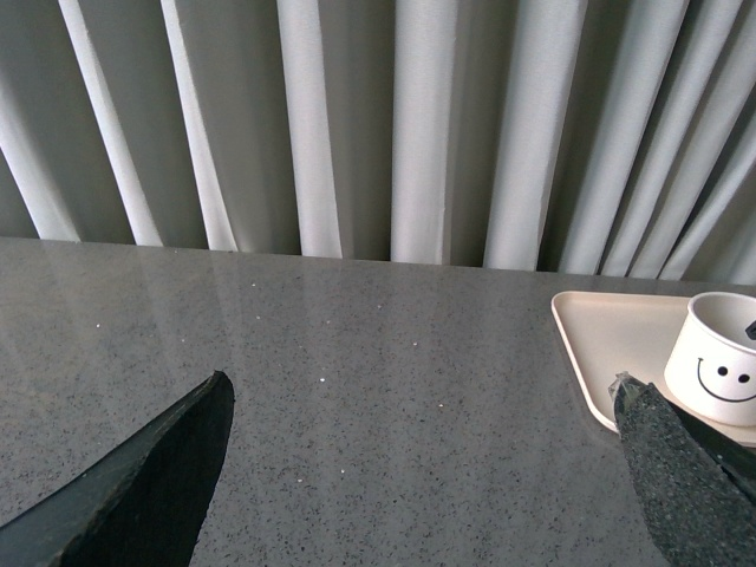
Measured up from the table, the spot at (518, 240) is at 4.6 cm.
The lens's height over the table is 31.6 cm.
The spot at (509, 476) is 0.0 cm above the table.
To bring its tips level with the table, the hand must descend 24.5 cm.
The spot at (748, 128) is 20.5 cm above the table.
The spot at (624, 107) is 22.3 cm above the table.
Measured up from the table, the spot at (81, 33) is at 28.7 cm.
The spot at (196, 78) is 24.4 cm above the table.
